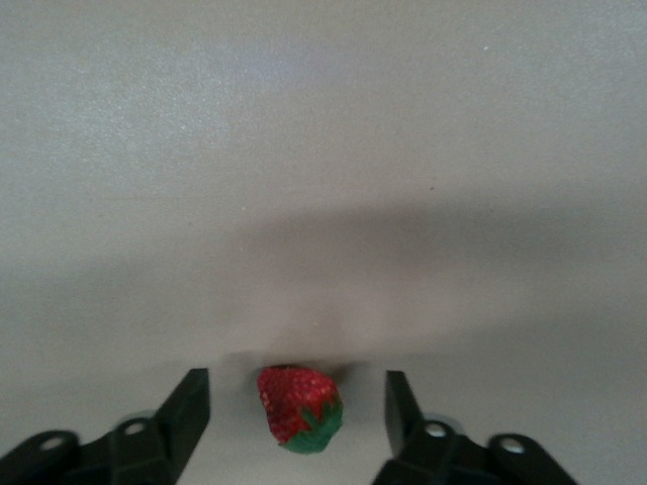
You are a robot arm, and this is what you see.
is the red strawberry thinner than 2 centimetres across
No
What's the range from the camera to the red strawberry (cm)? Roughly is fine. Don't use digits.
Sixteen centimetres
